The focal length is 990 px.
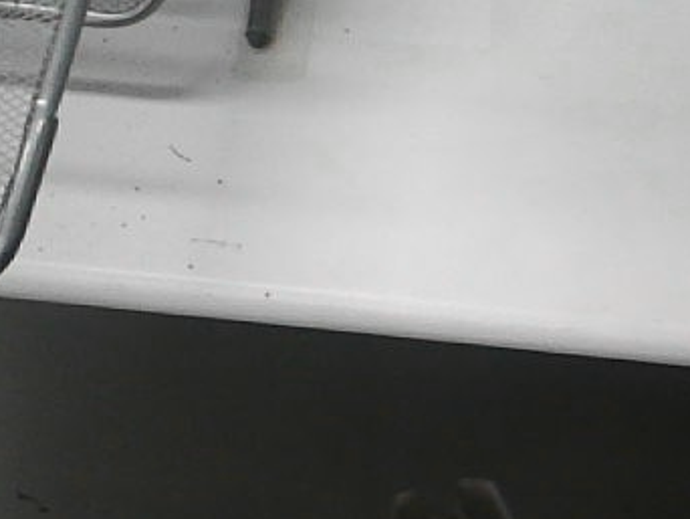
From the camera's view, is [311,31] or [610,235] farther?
[311,31]

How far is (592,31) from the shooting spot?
417 millimetres

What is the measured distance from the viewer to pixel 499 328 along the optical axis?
36.9cm

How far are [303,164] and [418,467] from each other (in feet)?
2.444

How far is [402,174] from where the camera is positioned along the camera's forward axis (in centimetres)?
39.8

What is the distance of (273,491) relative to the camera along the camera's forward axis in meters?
1.103

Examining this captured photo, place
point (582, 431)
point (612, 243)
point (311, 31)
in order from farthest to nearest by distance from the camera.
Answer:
point (582, 431) → point (311, 31) → point (612, 243)

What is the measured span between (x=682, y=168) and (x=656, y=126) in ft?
0.070

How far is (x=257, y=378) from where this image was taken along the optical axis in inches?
45.17

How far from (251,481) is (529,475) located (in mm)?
309

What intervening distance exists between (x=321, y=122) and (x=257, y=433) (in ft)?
2.510

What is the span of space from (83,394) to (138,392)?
6.3 cm

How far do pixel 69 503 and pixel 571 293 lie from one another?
2.911 ft

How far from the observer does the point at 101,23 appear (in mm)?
386

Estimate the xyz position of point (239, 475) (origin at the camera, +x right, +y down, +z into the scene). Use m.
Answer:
(-0.117, 0.240, 1.114)

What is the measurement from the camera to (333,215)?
1.291 ft

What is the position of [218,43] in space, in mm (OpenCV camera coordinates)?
(-53, -91, 431)

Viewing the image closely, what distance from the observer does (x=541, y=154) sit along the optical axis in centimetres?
39.5

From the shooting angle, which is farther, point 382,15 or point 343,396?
point 343,396

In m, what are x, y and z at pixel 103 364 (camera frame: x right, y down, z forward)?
(-0.277, 0.122, 1.179)

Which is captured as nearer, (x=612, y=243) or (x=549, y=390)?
(x=612, y=243)

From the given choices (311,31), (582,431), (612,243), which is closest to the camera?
(612,243)

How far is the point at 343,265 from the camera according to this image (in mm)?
384
